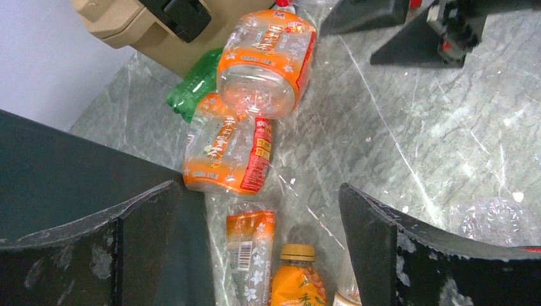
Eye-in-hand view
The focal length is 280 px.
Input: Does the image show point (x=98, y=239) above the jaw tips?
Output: nope
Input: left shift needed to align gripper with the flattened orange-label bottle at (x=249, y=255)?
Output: yep
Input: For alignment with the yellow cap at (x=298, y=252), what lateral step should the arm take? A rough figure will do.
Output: right by 4 cm
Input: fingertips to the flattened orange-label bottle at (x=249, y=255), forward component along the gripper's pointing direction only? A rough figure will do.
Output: ~3 cm
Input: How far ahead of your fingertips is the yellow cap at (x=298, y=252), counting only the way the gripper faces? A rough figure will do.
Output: ~3 cm
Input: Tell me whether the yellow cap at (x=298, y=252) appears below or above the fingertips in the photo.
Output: below
